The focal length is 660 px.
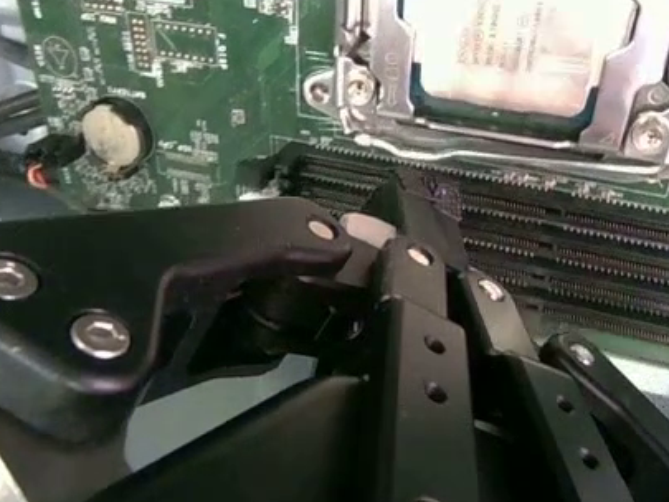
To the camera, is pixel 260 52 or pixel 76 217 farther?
pixel 260 52

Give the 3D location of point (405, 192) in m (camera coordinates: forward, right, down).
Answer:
(0.144, 0.016, -0.013)

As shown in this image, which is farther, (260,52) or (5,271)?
(260,52)

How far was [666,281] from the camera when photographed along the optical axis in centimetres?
16.4

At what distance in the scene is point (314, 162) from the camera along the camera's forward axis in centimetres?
18.0

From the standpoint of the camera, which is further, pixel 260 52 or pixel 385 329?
pixel 260 52

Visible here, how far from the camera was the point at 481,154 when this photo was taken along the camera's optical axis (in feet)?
0.537

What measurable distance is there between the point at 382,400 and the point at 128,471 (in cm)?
2.9

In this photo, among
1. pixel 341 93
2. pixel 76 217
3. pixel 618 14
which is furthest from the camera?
pixel 341 93

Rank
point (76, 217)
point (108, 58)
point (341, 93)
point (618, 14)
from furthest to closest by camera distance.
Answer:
point (108, 58) → point (341, 93) → point (618, 14) → point (76, 217)

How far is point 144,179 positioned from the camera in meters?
0.212

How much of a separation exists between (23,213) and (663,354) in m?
0.219

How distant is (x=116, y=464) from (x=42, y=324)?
0.017m

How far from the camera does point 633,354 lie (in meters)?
0.180

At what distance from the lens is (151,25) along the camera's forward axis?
0.182m

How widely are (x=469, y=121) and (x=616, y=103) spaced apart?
33mm

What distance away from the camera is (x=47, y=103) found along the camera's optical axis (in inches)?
8.30

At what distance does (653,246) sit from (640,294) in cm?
1.4

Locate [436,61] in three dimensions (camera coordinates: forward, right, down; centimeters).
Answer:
(15.0, 2.4, -4.4)

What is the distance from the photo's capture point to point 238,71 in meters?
0.179

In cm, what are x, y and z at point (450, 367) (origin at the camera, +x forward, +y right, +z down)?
(8.8, 1.6, 1.6)

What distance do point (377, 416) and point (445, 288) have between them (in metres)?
0.042

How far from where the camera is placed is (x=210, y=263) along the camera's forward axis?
0.296ft
